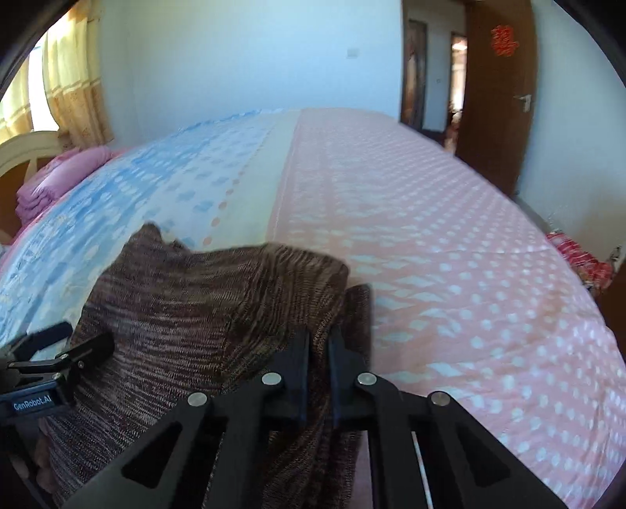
point (475, 195) or point (289, 252) in front: Point (289, 252)
point (381, 391)/point (313, 193) closer to camera: Point (381, 391)
point (338, 85) range from camera: 1539 mm
point (313, 193) ↔ point (475, 195) distance: 240 mm
front-most of point (326, 458), point (457, 351): Point (326, 458)
distance between point (381, 391) and point (338, 85): 2141 mm
direct distance point (326, 458)–point (289, 252): 122 mm
